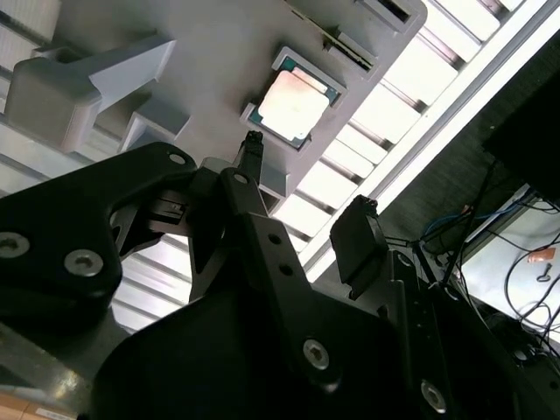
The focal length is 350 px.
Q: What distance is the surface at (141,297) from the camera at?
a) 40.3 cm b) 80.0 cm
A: a
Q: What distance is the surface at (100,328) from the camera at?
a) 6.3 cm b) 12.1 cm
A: a
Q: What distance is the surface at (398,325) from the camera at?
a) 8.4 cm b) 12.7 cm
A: a
